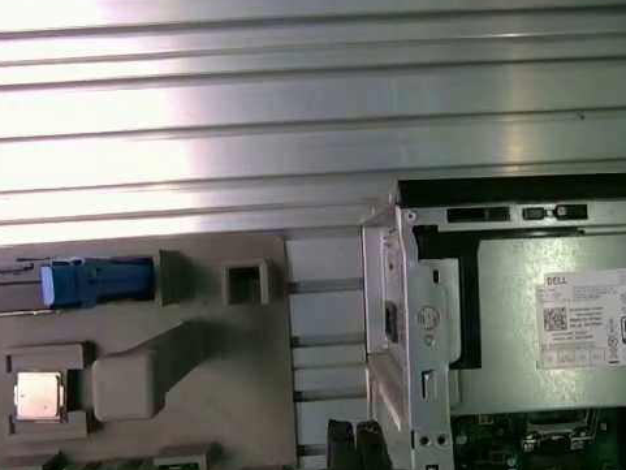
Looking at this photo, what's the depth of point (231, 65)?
Somewhere near 38.8 cm.

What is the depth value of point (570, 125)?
About 38.5 cm from the camera.

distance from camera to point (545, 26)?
I'd estimate 38.8 cm.

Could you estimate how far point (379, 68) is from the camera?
Approximately 38.7 cm.

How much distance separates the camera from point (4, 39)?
About 38.9 cm from the camera.

